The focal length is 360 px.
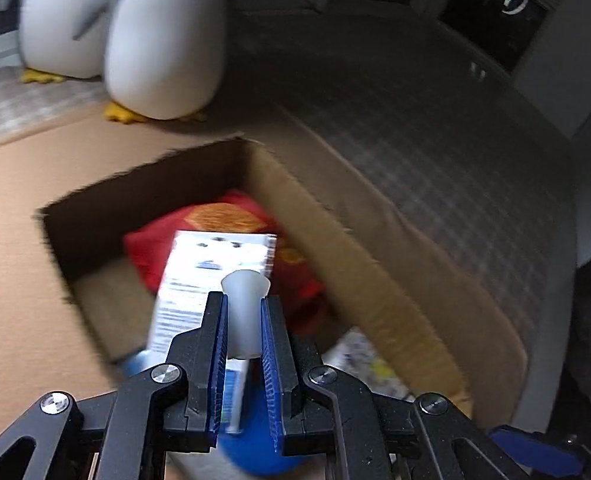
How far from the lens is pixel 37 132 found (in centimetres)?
28.1

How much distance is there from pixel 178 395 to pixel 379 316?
21.1cm

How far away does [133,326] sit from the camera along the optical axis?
21.7cm

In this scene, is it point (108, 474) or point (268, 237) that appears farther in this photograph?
point (268, 237)

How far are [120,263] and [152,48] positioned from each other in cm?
18.7

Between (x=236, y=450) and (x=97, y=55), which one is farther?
(x=97, y=55)

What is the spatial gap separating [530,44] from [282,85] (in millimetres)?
1169

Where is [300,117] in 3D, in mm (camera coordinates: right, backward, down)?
(9, -433, -151)

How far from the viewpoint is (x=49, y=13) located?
257mm

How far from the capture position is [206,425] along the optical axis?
6.4cm

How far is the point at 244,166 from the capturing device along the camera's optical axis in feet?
0.930

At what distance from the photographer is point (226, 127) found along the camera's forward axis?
372mm

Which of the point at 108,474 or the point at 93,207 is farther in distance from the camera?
the point at 93,207

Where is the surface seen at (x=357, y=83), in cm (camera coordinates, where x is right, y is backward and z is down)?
(11.0, -55.7, -25.4)

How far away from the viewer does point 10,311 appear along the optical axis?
0.187 metres

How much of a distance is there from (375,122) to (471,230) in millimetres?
202

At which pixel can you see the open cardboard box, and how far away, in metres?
[364,265], 0.254 metres

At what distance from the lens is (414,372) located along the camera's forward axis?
248mm
